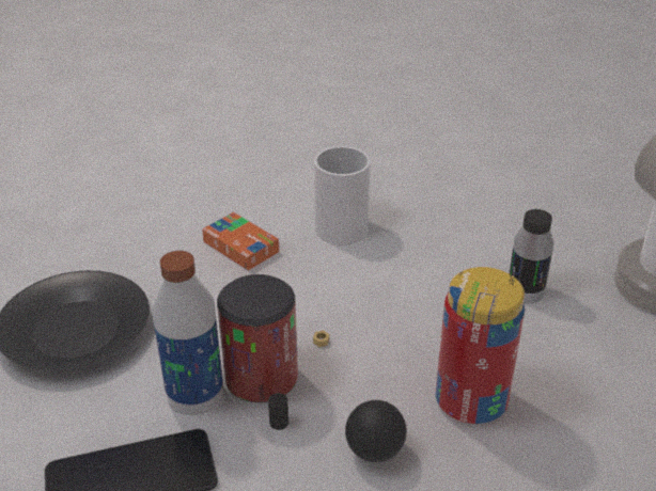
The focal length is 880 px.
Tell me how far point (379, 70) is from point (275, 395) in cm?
77.4

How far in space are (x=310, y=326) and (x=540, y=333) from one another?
0.25 metres

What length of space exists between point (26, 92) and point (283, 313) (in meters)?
0.79

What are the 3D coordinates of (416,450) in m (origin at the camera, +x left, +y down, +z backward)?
(-0.083, 0.193, -0.818)

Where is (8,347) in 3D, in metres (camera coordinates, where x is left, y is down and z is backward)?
(0.328, 0.105, -0.910)

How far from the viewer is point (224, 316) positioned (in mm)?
812

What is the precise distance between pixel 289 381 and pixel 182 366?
11.1cm

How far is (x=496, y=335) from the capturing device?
76.8 cm

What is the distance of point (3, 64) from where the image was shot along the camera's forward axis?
1.48 m

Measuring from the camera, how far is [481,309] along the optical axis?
2.494 feet

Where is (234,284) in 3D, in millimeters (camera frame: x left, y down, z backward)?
(89, 37, -843)

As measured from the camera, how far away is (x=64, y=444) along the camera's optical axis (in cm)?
82.8

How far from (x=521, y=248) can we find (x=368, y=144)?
38.5 cm

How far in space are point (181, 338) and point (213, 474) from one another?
0.410 ft

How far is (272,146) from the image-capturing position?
1264 millimetres

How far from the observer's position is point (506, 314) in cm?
76.0

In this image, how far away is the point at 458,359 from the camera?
79.6 cm

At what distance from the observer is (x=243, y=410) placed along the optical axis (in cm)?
86.1
